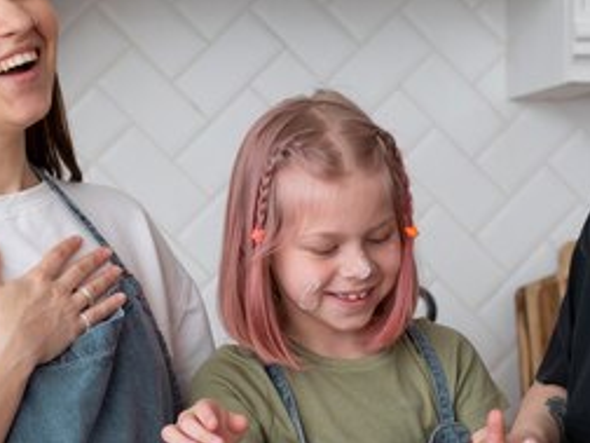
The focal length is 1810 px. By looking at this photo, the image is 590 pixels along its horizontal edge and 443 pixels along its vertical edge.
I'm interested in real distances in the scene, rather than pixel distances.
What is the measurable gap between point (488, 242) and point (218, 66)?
60 centimetres

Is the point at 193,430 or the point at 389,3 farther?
the point at 389,3

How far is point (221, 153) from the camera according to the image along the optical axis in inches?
131

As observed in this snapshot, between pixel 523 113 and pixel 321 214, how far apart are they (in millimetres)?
1629

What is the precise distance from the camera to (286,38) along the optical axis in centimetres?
337

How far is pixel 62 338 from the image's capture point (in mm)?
1729

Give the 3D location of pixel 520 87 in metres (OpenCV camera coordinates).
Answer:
(0.42, -0.25, 3.38)

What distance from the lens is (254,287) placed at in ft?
6.22

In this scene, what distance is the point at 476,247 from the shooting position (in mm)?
3412

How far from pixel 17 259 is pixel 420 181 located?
165cm

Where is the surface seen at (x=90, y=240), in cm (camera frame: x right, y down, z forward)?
(-21, 2, 191)

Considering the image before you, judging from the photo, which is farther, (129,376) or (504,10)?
(504,10)

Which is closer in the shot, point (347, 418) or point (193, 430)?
point (193, 430)

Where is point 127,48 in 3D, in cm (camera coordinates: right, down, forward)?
(-30, -31, 332)

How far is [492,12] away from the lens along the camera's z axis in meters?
3.44

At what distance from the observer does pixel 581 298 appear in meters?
2.04

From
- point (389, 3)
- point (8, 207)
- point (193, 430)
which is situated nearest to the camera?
point (193, 430)

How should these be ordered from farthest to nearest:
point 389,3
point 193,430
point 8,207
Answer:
point 389,3, point 8,207, point 193,430

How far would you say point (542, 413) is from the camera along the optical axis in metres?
1.98

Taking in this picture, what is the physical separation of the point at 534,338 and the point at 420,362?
130cm

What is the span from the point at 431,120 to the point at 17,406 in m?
1.83

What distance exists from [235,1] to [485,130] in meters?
0.53

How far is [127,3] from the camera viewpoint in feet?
10.9
